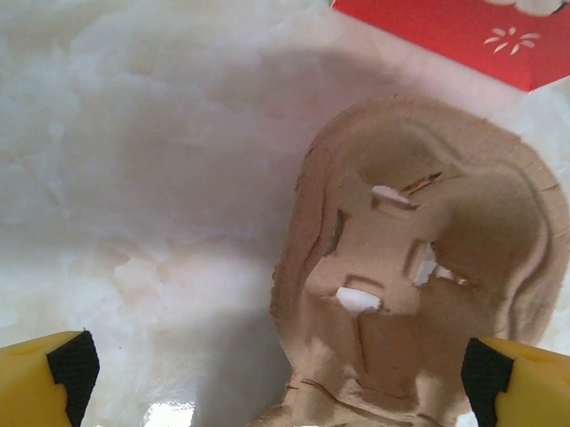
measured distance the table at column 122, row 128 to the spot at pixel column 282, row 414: 12.6 cm.
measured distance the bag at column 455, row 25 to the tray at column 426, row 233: 8.9 cm.
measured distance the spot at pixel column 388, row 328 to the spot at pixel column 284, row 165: 8.7 cm.
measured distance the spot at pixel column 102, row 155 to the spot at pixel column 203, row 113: 4.5 cm.
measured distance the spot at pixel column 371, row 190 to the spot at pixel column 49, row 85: 14.3 cm.
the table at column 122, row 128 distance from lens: 15.5 cm.
